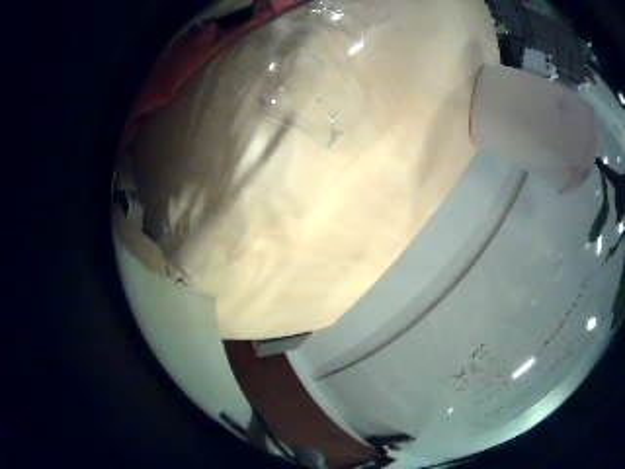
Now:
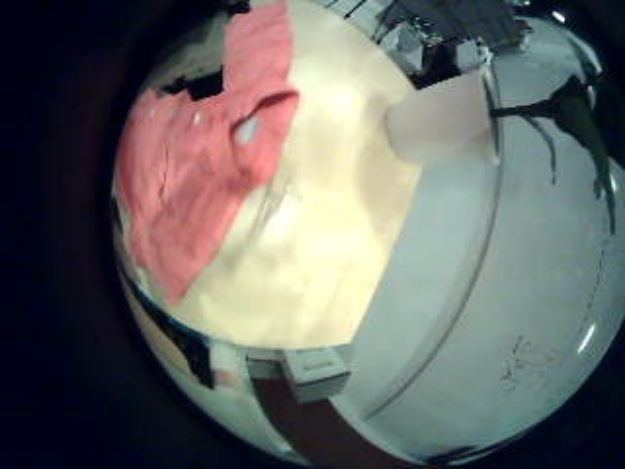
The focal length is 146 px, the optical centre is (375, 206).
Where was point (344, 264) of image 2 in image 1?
[362, 252]
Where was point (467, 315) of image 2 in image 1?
[442, 307]
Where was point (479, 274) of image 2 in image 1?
[467, 273]
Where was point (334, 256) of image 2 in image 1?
[354, 243]
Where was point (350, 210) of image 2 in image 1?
[401, 178]
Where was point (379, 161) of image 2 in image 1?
[456, 121]
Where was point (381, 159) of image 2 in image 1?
[458, 120]
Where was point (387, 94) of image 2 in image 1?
[484, 50]
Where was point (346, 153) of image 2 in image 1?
[432, 86]
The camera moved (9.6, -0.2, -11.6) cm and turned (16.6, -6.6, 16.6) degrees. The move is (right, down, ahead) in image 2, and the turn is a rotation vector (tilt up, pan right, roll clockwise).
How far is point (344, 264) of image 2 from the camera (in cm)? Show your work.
Match in image 1: (362, 252)
Lens distortion: small
With the camera's turn undone = (362, 252) rotated by (-16.6, 6.6, -16.6) degrees = (401, 304)
Parallax in x = 401 − 344 = 57 px
Pixels from centre = 401 − 375 = 26 px
Depth = (focal length × move right − pixels from centre × move ahead) ÷ parallax = (146 × 9.6 − 26 × (-11.6)) ÷ 57 = (1401.6 − (-301.6)) ÷ 57 = 1703.2 ÷ 57 = 29.9 cm
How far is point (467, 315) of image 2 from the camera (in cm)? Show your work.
Match in image 1: (442, 307)
Lens distortion: too large to triangulate
Depth by eye ≈ 48.3 cm
